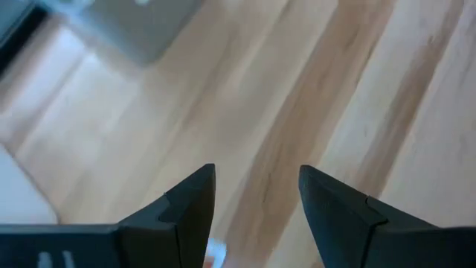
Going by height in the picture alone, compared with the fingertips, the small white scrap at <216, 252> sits lower.
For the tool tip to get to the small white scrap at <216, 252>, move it 27 mm to the left, 81 mm down and 36 mm forward.
